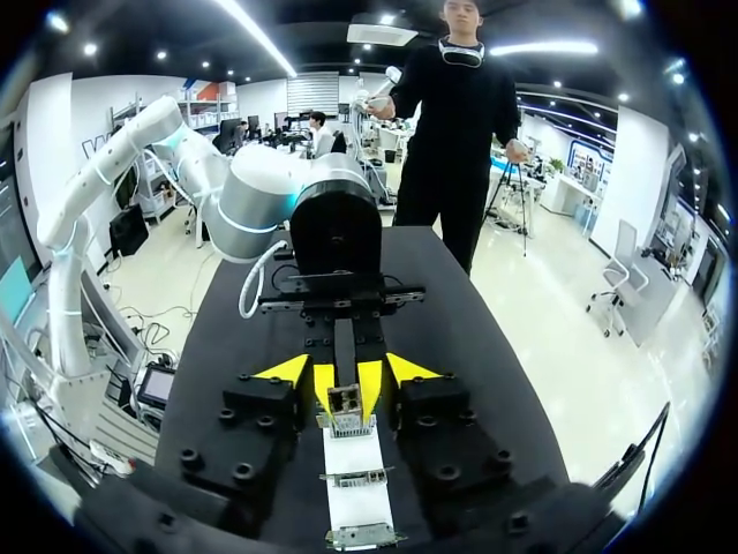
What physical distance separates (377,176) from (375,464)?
8.248 feet

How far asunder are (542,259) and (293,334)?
273.0 centimetres

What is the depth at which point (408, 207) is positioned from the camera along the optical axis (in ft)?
3.341

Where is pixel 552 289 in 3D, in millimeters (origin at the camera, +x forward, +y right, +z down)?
(1715, 1835, 182)

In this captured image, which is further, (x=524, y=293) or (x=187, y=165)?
(x=524, y=293)

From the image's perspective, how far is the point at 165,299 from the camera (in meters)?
1.558

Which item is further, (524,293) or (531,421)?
(524,293)

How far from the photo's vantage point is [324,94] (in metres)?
4.922

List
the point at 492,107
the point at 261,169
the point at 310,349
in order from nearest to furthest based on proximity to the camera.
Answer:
the point at 310,349 → the point at 261,169 → the point at 492,107

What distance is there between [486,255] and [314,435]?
226.9 cm

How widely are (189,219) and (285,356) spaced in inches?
120.76

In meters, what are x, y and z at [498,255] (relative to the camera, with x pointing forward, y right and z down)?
(2.122, 1.419, -0.138)

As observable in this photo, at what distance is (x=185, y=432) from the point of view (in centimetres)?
26.2

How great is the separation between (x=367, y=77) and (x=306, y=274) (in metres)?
6.601

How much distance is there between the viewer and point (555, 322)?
1.403 meters

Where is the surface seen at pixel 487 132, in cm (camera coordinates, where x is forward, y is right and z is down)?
(75.2, 52.2, -54.5)

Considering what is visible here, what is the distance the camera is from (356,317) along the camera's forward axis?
17.5cm

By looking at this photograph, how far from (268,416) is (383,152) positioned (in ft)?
16.081

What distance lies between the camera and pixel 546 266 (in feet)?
6.560

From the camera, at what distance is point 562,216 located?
3268 mm

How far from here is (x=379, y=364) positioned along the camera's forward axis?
14.2cm

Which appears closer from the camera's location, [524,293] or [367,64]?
[524,293]

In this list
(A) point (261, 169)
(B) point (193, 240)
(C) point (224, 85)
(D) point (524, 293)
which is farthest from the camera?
(C) point (224, 85)
